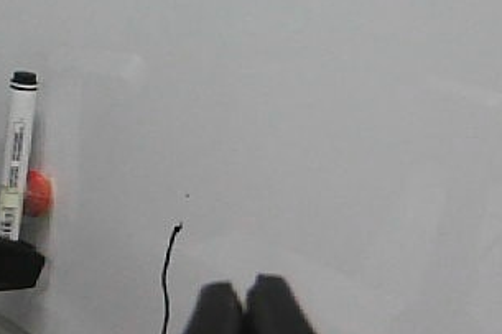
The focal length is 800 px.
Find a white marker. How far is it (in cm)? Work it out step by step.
Location: (23, 81)
Endpoints: (8, 239), (25, 74)
Apparent size = √((25 - 8)² + (239 - 74)²) = 166 px
Actual size ≈ 10.0 cm
Distance from the camera = focal length · actual size / apparent size = 800 · 10.0 / 166 = 48.2 cm
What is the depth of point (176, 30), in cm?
41.1
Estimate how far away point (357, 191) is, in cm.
35.9
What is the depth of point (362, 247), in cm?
36.2
